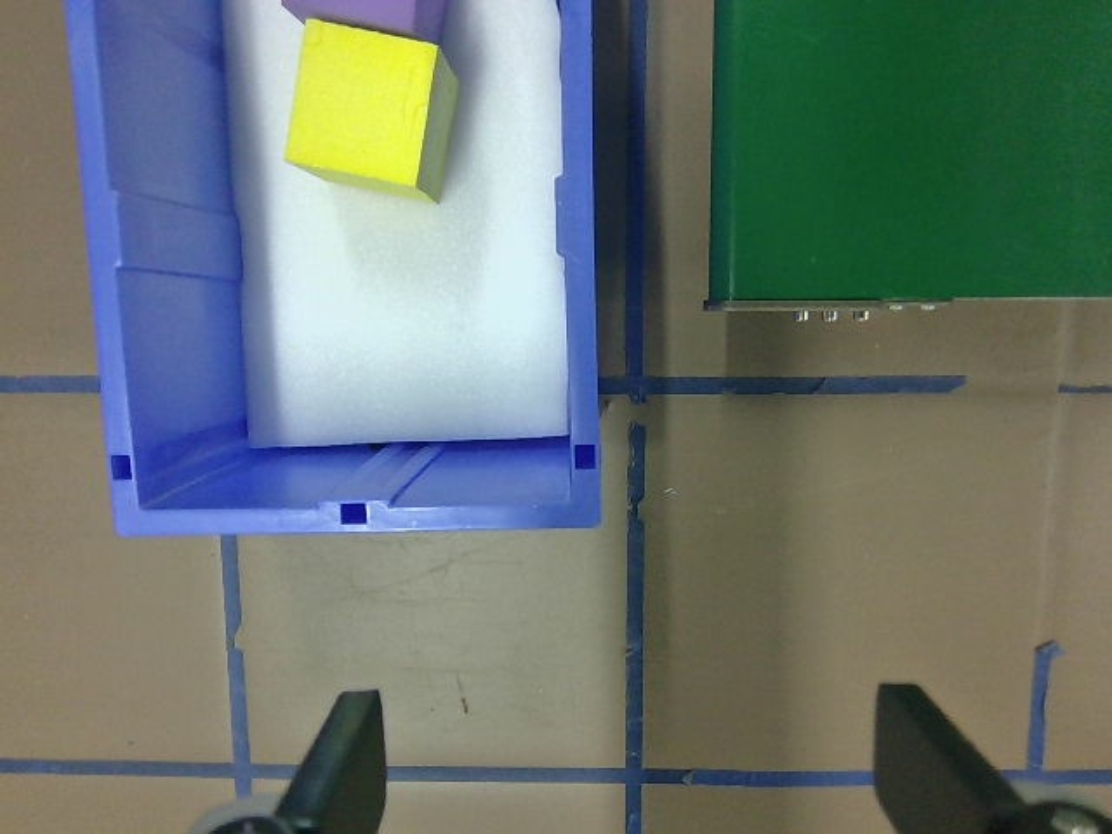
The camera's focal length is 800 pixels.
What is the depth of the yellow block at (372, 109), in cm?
35.4
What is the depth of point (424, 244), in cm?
40.9
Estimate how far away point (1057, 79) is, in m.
0.359
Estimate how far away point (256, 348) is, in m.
0.418
